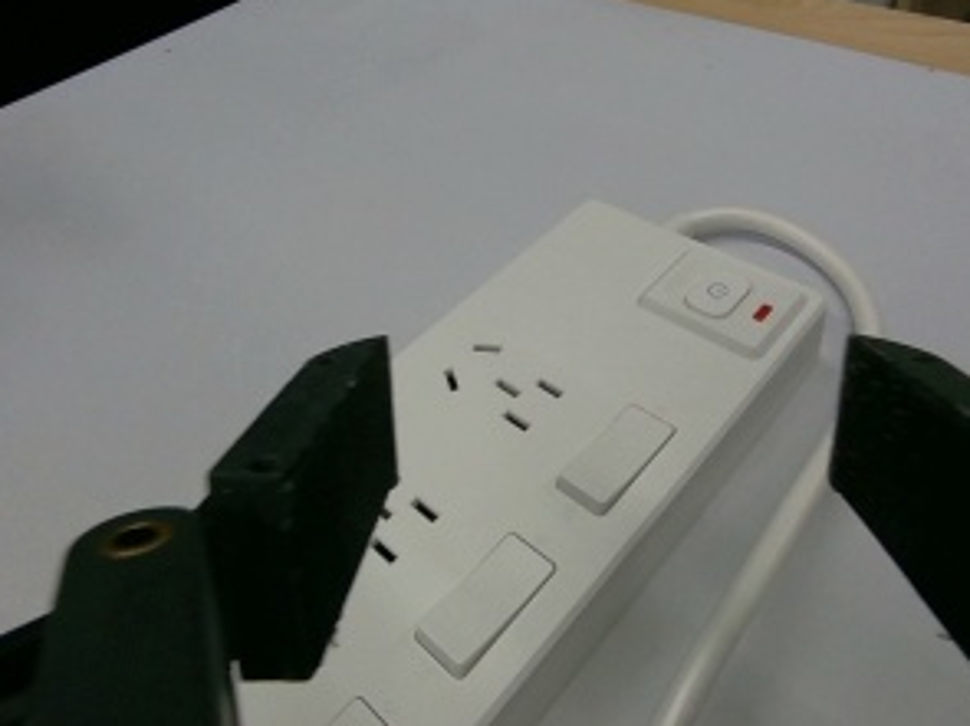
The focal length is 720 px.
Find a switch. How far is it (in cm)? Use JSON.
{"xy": [606, 464], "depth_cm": 16.3}
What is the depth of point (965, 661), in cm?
15.0
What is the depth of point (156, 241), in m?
0.29
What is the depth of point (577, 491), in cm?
16.0
